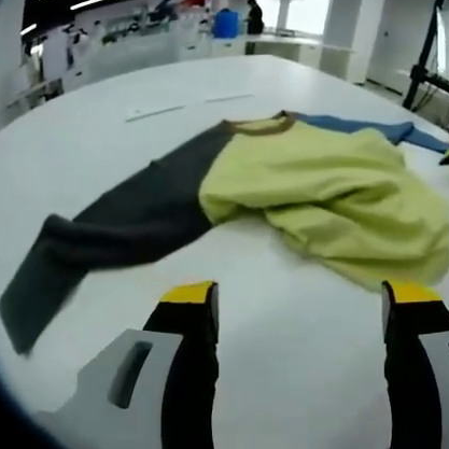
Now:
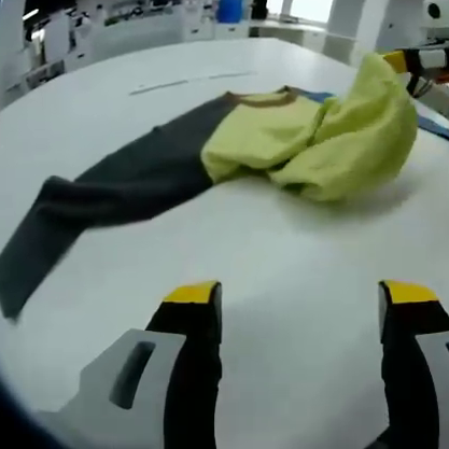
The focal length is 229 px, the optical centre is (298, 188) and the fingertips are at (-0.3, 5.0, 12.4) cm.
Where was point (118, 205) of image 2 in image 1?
[119, 247]
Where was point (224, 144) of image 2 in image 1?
[222, 181]
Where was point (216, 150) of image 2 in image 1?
[214, 187]
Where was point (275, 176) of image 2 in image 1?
[273, 216]
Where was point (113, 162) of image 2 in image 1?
[111, 200]
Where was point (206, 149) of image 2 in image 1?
[203, 186]
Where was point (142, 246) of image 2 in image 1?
[145, 289]
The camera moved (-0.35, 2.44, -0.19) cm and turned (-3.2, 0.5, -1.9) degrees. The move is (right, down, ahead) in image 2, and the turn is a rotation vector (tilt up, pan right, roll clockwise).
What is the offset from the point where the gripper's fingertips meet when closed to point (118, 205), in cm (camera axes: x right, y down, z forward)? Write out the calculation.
In image 1: (119, 247)
Lens distortion: too large to triangulate
Depth ≈ 15.6 cm
Right of the camera ≈ -15.9 cm
Down from the camera ≈ 1.5 cm
Offset = (right, down, depth) − fingertips = (-15.9, 1.5, 15.6) − (-0.3, 5.0, 12.4) = (-15.6, -3.5, 3.2) cm
Between the fingers? no
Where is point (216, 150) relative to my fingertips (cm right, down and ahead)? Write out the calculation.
In image 1: (214, 187)
Lens distortion: too large to triangulate
Depth ≈ 21.1 cm
Right of the camera ≈ -7.9 cm
Down from the camera ≈ -3.7 cm
Offset = (right, down, depth) − fingertips = (-7.9, -3.7, 21.1) − (-0.3, 5.0, 12.4) = (-7.6, -8.7, 8.7) cm
Between the fingers? no
